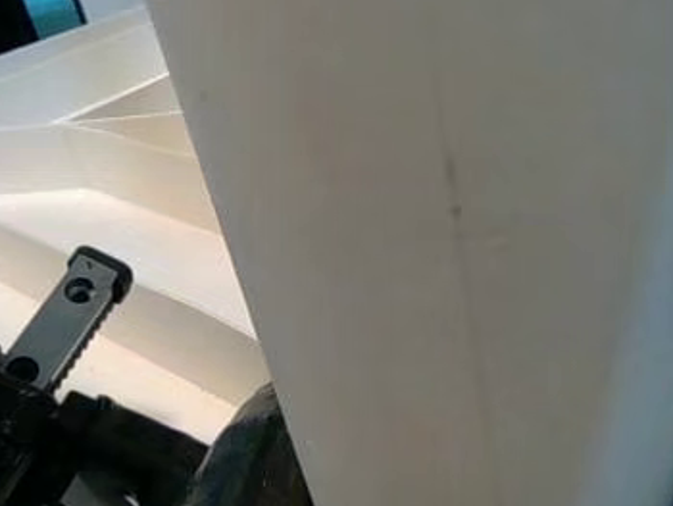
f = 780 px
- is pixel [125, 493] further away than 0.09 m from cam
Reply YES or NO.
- YES.
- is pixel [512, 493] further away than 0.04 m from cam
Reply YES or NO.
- YES.
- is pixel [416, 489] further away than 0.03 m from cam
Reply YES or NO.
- YES.
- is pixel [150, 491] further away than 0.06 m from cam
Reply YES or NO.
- YES.
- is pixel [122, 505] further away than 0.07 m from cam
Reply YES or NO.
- YES.
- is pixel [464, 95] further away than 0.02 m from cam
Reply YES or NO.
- YES.
